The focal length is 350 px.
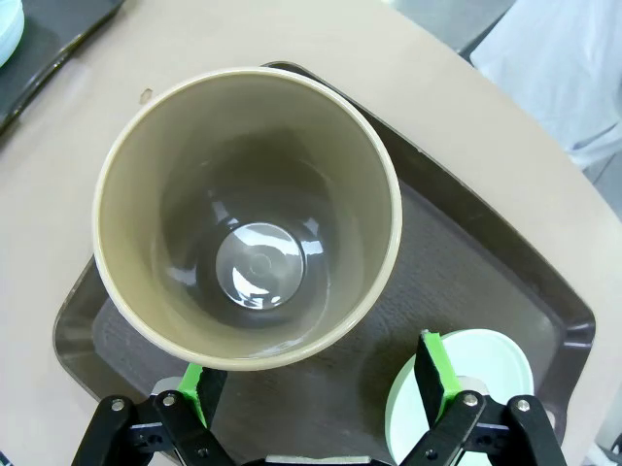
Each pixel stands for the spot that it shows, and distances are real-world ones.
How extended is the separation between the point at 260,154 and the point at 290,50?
8.26 inches

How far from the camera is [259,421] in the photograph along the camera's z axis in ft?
0.76

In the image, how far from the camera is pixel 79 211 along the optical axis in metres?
0.24

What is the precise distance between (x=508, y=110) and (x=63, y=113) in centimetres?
43.6

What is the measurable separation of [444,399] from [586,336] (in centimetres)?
27.9

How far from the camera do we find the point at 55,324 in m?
0.20

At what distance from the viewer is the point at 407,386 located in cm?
19.3

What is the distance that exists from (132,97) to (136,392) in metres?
0.24

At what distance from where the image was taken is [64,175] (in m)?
0.24

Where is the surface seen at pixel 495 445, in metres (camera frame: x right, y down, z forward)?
(0.056, 0.063, 0.084)

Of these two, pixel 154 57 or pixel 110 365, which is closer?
pixel 110 365

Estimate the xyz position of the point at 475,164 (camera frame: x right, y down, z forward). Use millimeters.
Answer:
(148, -67, 291)

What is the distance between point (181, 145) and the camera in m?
0.11

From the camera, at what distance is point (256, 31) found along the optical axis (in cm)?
28.8

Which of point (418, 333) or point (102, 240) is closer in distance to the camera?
point (102, 240)

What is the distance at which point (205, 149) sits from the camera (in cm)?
11.8

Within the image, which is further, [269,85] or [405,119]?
[405,119]

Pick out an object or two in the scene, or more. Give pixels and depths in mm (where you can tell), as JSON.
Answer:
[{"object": "brown tumbler", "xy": [248, 214]}, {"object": "mint green bowl", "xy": [495, 365], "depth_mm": 206}]
